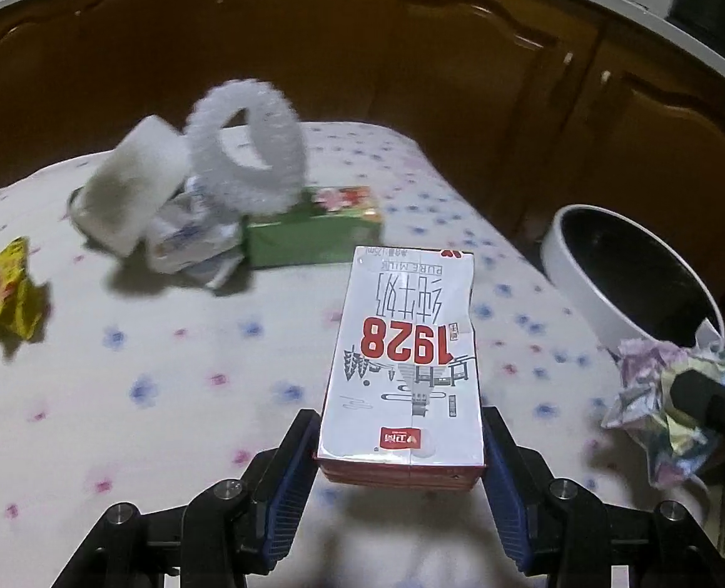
[request] So how far is the spot at pixel 207,22 from the spot at pixel 199,398? Answer in cm. Return JSON.
[reply] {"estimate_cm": 122.7}
[request] Is the spot at pixel 199,398 farther from the camera than the spot at pixel 387,395, or is it the other way around? Return JSON.
[reply] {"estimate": "spot at pixel 199,398"}
[request] Which is closer to the camera if you compare the spot at pixel 207,22 and the spot at pixel 332,280? Return JSON.
[reply] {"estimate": "spot at pixel 332,280"}
[request] If you measured from the camera, would the spot at pixel 630,250 or the spot at pixel 206,60 be closer? Return JSON.
[reply] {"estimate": "spot at pixel 630,250"}
[request] What's the distance from my viewpoint to the spot at pixel 684,358? Answer in cm. Return JSON.
[reply] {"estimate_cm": 12.4}
[request] Can you estimate how far the spot at pixel 684,358 is from the spot at pixel 206,60? Answer in cm. Return JSON.
[reply] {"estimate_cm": 133.6}
[request] Estimate, in the real 3D scene, the distance from the spot at pixel 630,250 to the spot at pixel 332,280. Answer in cm. Return JSON.
[reply] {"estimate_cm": 34.1}
